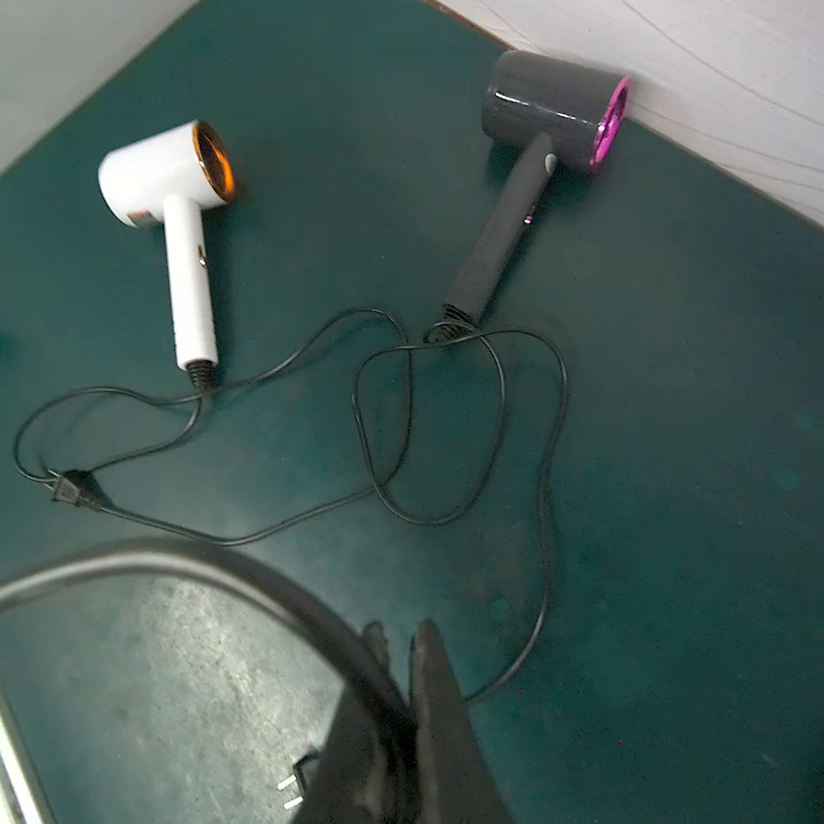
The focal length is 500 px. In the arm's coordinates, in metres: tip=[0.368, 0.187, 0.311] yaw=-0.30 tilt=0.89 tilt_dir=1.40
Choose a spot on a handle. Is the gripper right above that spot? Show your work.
Handle: pixel (481, 272)
Going straight down, the gripper lands at: (457, 618)
Error right in the picture ≈ 0.032 m
Error up in the picture ≈ 0.253 m
Picture right, in the arm's axes = (cos(yaw), sin(yaw)) = (cos(-0.30), sin(-0.30)) = (0.955, -0.296)
Picture up, in the arm's axes = (-sin(yaw), cos(yaw)) = (0.296, 0.955)
Move = error right × picture right + error up × picture up = 0.032 × (0.955, -0.296) + 0.253 × (0.296, 0.955) = (0.105, 0.232) m
New position = tip + move = (0.368, 0.187) + (0.105, 0.232) = (0.473, 0.419) m
Distance to move = √(0.105² + 0.232²) = 0.255 m
Lined up (within 0.02 m)? 0.255 ≥ 0.02, so no
